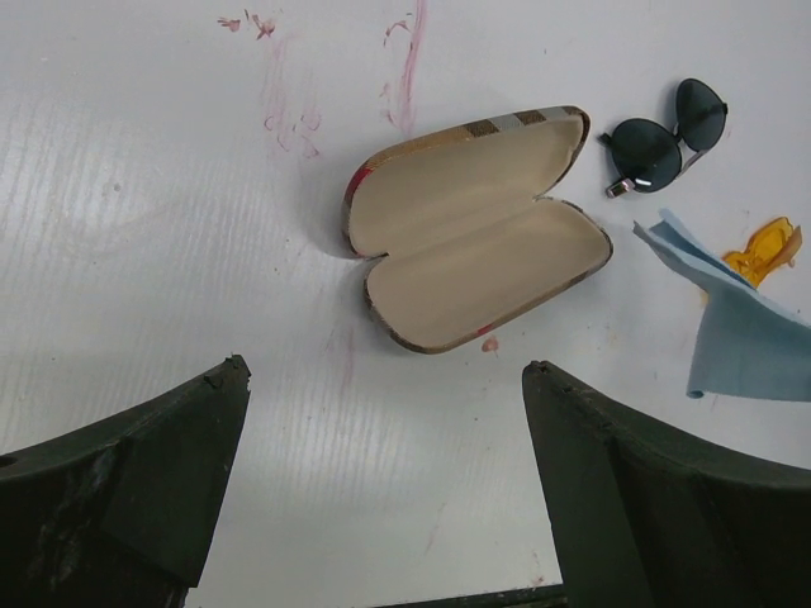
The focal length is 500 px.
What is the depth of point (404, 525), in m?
0.28
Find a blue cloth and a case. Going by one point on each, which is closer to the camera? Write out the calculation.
Blue cloth: pixel (753, 345), depth ≈ 26.1 cm
Case: pixel (460, 227), depth ≈ 29.3 cm
Compare the depths: 26.1 < 29.3
Closer to the camera: blue cloth
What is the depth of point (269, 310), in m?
0.24
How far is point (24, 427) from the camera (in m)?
0.19
